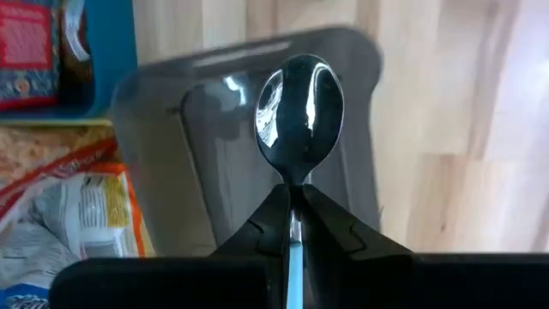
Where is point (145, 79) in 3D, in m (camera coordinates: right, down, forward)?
(-0.097, -0.056, 0.210)

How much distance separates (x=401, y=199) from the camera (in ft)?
0.814

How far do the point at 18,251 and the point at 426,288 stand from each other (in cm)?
21.3

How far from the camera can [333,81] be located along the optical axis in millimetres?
104

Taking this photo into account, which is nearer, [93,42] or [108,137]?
[93,42]

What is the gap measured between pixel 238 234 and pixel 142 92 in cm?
18.1

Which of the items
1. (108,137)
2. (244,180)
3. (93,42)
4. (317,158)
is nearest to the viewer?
(317,158)

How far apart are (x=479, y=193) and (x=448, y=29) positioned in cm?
14.3

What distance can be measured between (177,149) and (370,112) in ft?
0.525

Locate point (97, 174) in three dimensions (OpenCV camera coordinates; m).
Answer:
(-0.125, 0.015, 0.197)

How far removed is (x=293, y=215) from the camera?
0.333 feet

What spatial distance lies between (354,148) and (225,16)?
147 mm

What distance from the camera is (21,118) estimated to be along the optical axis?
157 mm

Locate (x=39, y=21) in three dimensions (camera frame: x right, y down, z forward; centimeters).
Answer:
(-13.8, -7.8, 16.4)

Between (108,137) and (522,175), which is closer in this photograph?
(108,137)

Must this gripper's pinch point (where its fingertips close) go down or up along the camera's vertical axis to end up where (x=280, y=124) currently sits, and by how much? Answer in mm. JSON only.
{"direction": "up", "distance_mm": 29}

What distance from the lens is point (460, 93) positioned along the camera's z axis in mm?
225

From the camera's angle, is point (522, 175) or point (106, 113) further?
point (522, 175)

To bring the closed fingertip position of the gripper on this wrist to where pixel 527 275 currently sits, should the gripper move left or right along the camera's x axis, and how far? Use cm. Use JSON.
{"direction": "right", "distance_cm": 2.2}

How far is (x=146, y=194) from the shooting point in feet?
0.702

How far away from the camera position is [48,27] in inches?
6.68

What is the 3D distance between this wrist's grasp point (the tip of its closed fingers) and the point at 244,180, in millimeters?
133

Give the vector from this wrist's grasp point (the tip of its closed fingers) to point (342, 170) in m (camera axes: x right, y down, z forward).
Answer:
(0.049, -0.004, 0.130)

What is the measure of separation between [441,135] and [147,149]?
23.9cm

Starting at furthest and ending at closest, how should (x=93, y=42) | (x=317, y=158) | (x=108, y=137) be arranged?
1. (x=108, y=137)
2. (x=93, y=42)
3. (x=317, y=158)

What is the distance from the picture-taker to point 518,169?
241 millimetres

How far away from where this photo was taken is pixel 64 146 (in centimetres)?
16.9
